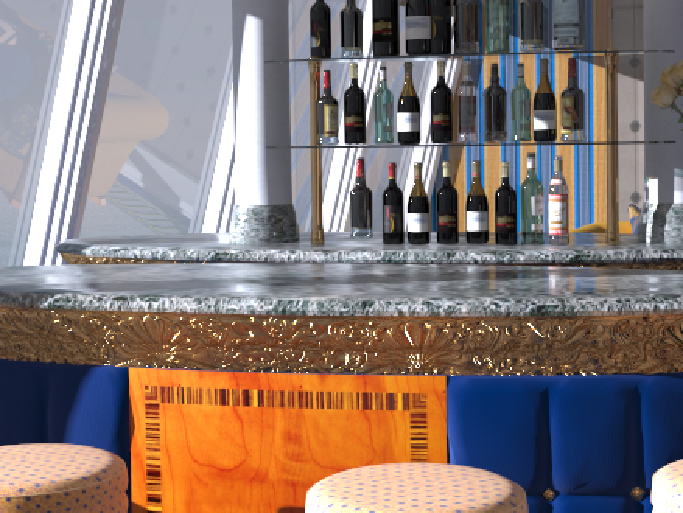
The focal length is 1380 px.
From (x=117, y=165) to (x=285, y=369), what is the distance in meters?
25.7

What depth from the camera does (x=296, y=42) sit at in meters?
4.24

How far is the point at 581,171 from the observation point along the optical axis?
410cm

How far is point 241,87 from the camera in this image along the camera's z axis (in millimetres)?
4242

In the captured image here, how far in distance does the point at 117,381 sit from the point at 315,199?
1262 millimetres

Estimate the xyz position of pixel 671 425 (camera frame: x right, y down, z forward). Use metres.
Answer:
(0.68, 0.35, 2.86)

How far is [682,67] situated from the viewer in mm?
2858

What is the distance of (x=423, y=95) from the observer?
13.7 feet

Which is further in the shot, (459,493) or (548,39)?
(548,39)

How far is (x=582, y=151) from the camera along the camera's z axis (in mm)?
4094

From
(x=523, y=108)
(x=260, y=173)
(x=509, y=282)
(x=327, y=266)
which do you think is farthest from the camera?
(x=260, y=173)

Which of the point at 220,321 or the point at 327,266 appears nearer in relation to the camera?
the point at 220,321

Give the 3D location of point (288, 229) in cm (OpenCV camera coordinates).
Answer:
(-16, -9, 427)

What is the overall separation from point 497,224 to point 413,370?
4.07 feet

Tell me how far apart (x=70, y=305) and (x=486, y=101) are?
1903 mm

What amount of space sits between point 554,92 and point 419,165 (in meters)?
0.46

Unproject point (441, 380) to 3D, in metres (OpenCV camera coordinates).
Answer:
(0.21, 0.25, 2.88)

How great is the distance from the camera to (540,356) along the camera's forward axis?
9.33ft

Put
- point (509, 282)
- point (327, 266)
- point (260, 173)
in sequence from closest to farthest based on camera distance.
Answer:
point (509, 282)
point (327, 266)
point (260, 173)

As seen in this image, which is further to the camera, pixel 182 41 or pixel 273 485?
pixel 182 41

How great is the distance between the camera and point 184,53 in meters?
28.8

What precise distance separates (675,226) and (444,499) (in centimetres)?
190

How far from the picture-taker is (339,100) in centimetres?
423
